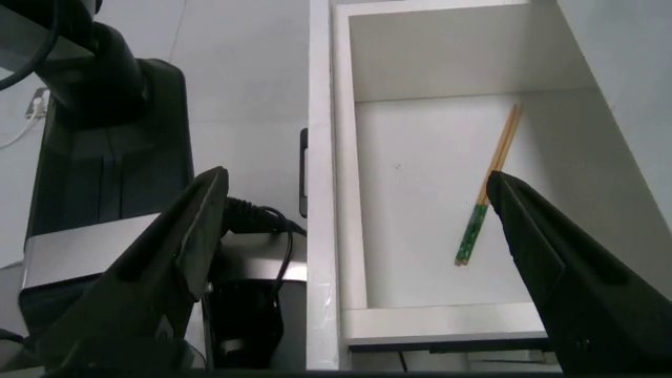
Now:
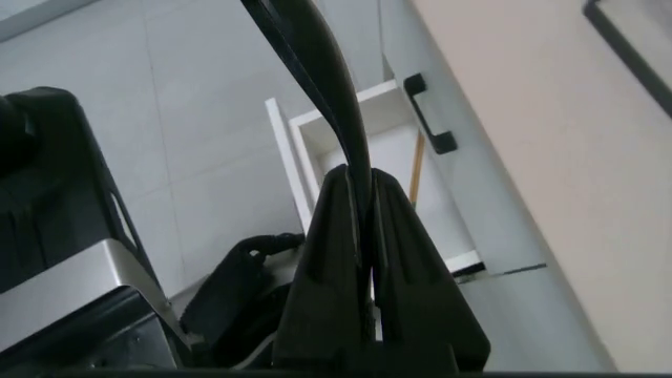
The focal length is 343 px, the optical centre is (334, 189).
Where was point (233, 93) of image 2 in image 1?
[265, 56]
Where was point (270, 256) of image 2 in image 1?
[233, 234]
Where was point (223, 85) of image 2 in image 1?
[256, 45]
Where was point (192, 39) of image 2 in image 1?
out of view
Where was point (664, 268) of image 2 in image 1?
out of view
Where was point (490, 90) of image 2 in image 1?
out of view
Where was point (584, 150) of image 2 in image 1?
out of view
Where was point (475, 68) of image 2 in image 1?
out of view
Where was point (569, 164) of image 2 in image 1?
out of view
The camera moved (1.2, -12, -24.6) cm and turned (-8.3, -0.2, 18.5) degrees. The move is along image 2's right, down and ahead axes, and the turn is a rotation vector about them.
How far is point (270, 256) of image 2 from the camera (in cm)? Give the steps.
Match in image 1: (233, 234)
Lens distortion: small
With the camera's turn undone = (233, 234) rotated by (8.3, 0.2, -18.5) degrees = (247, 214)
Disparity in y = 214 − 256 = -42 px
Pixels from centre = 214 − 189 = 25 px
Depth = (focal length × move down − pixels from centre × move ahead) / disparity = (343 × (-12) − 25 × (-24.6)) / (-42) = (-4116 − (-615)) / (-42) = -3501 / (-42) = 83.4 cm
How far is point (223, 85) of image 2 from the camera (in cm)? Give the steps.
Match in image 1: (256, 45)
Lens distortion: small
With the camera's turn undone = (256, 45) rotated by (8.3, 0.2, -18.5) degrees = (199, 19)
Disparity in y = 19 − 85 = -66 px
Pixels from centre = 19 − 189 = -170 px
Depth = (focal length × move down − pixels from centre × move ahead) / disparity = (343 × (-12) − (-170) × (-24.6)) / (-66) = (-4116 − 4182) / (-66) = -8298 / (-66) = 125.7 cm
